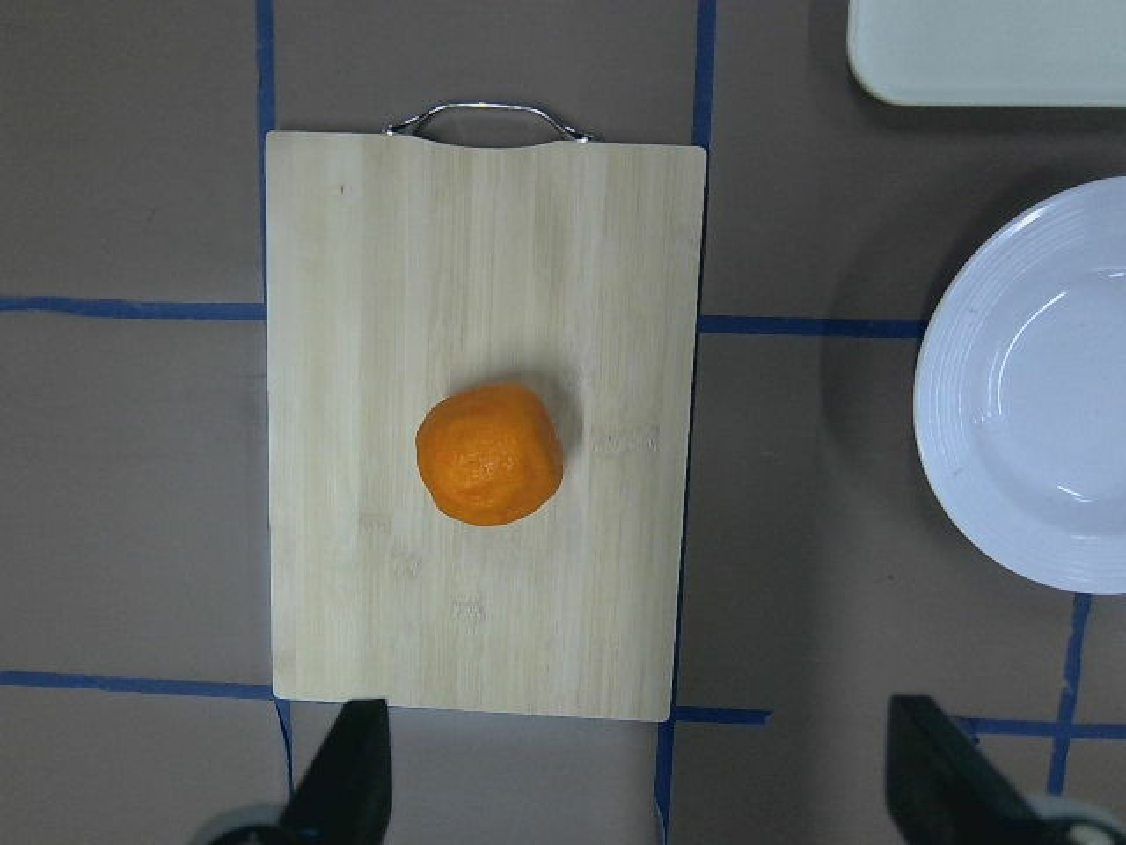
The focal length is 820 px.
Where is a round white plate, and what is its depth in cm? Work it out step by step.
Location: (1023, 360)
Opposite edges: (1020, 217), (1020, 573)
Size in pixels = 573 − 217 = 356 px
Physical size ≈ 19.0 cm
Depth = focal length × physical size / size in pixels = 820 × 19.0 / 356 = 43.8 cm
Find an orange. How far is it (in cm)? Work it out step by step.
Location: (489, 456)
Opposite edges: (423, 478), (555, 434)
Size in pixels = √((555 − 423)² + (478 − 434)²) = 139 px
Physical size ≈ 7.1 cm
Depth = focal length × physical size / size in pixels = 820 × 7.1 / 139 = 41.9 cm
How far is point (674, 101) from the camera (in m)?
0.448
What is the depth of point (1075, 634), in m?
0.485
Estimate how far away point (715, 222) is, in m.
0.457
